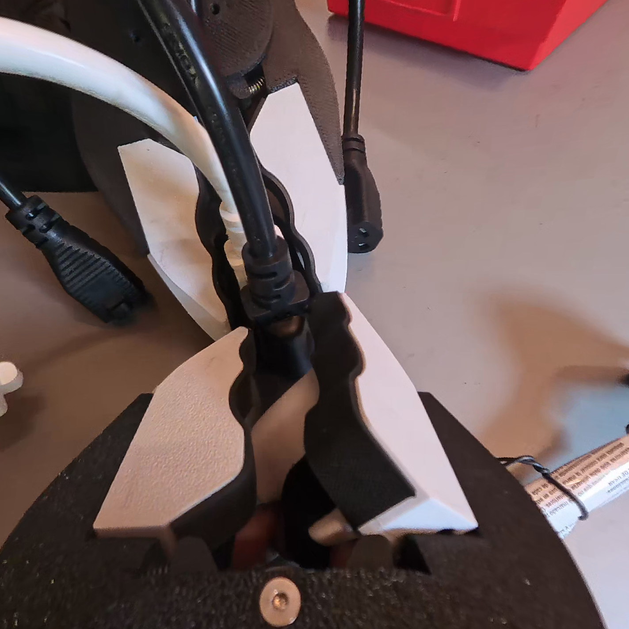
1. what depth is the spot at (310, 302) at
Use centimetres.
13.1cm
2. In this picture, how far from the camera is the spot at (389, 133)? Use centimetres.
25.6cm
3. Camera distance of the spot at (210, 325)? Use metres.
0.153m
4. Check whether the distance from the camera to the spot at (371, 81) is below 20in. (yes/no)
yes
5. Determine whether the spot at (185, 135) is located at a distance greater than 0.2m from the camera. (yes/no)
no
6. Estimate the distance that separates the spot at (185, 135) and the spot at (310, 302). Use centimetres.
6.5cm
